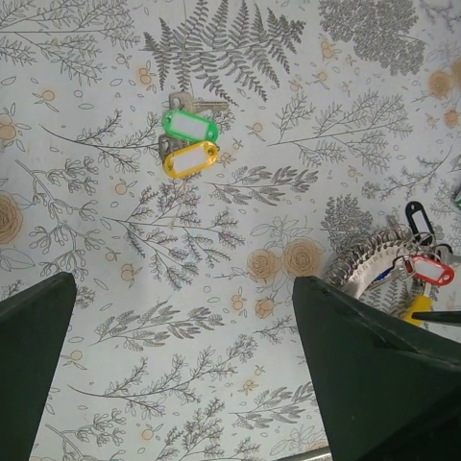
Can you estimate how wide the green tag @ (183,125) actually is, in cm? My estimate is 2.3 centimeters.
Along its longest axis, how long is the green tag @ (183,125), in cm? I'd say 4.8 centimeters.
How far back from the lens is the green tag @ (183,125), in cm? The green tag @ (183,125) sits about 31.1 centimeters away.
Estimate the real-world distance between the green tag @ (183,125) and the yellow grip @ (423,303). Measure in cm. Approximately 29.7 centimeters.
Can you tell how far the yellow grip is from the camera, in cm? The depth is 37.6 centimeters.
